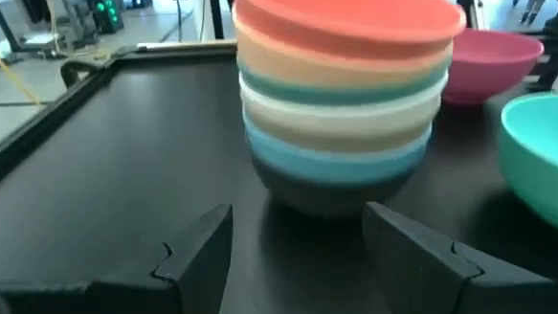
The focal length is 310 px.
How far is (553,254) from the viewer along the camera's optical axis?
241mm

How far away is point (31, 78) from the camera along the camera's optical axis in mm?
2850

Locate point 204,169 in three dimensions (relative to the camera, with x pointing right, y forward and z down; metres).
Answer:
(-0.083, 0.343, 0.014)

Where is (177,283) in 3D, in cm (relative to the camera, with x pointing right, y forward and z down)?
(-1.9, 5.8, 2.4)

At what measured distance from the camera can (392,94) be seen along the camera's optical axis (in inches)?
6.77

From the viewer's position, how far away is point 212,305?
0.080 m

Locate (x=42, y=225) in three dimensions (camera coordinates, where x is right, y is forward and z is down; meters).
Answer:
(-0.220, 0.278, 0.064)

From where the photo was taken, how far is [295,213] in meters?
0.285

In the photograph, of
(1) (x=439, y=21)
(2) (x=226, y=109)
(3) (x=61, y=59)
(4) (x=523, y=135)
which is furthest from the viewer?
(3) (x=61, y=59)

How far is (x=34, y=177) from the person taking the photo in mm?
340

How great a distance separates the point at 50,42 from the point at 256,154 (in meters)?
4.185

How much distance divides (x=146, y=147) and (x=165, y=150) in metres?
0.027

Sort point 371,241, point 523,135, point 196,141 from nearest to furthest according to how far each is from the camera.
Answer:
point 371,241, point 523,135, point 196,141

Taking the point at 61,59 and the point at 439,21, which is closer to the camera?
the point at 439,21

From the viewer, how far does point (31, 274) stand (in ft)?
0.766

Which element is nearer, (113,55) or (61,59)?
(113,55)

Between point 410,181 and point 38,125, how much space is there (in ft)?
1.605

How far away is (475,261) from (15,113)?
118.77 inches

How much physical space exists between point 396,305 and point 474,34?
1.737 feet

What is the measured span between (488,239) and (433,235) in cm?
22.3

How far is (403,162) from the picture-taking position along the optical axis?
20.6 cm

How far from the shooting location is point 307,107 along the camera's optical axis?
0.594 ft

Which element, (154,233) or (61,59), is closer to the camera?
(154,233)
